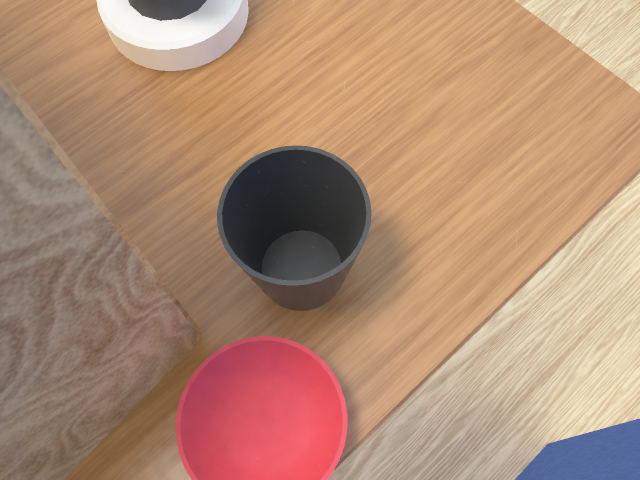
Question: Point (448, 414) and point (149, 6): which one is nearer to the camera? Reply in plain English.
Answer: That's point (149, 6).

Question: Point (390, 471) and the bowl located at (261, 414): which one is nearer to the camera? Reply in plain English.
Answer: That's the bowl located at (261, 414).

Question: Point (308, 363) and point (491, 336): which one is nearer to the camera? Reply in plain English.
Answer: That's point (308, 363).

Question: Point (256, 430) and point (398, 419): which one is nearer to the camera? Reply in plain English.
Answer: That's point (256, 430).

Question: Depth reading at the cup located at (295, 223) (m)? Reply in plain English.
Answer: Estimated at 0.460 m.

